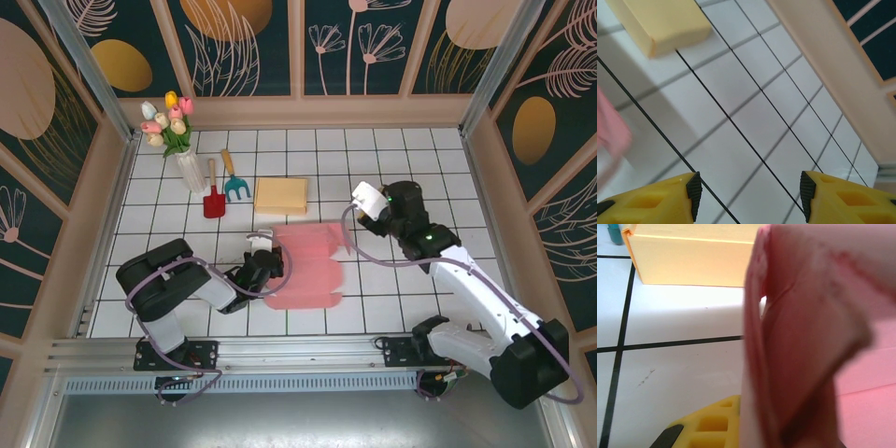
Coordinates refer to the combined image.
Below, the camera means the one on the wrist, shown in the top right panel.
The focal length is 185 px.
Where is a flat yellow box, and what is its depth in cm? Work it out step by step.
Pixel: (658, 23)
Endpoints: (625, 29), (711, 29)
Size in pixels = 711 - 625 = 86 px
Physical size ~ 12.5 cm
Distance from the camera = focal length * physical size / size in pixels = 185 * 12.5 / 86 = 26.9 cm
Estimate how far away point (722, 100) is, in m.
0.319
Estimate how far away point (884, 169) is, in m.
0.553
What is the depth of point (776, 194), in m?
0.322
